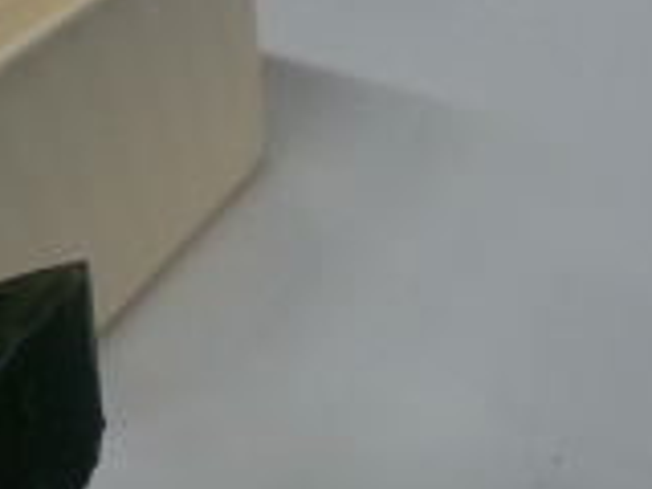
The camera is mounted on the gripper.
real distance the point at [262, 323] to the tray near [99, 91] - 0.077m
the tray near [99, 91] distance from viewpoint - 0.205m
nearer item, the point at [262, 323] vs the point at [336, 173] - The point at [262, 323]
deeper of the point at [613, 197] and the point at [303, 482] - The point at [613, 197]
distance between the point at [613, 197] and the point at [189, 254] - 0.128m
